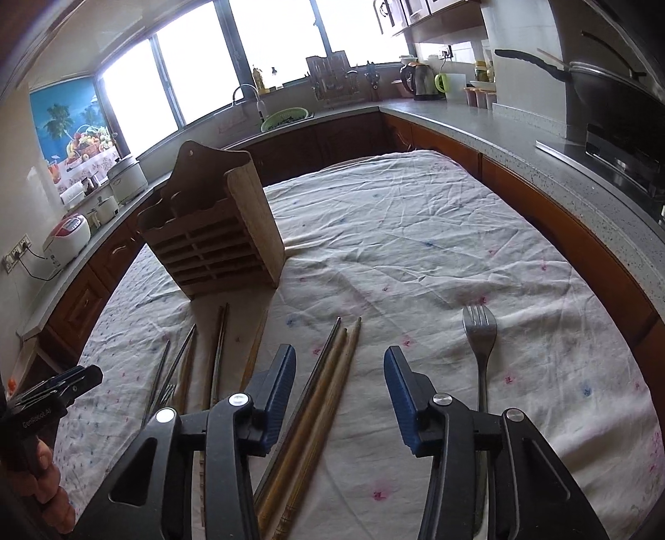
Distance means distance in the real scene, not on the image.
Operator: What distance separates point 217,268 from point 385,133?
Robot: 121.4 cm
Operator: Quick one: depth of point 390,251?
Robot: 28.1 cm
Operator: Say the depth of point 217,268.
Robot: 27.0 cm
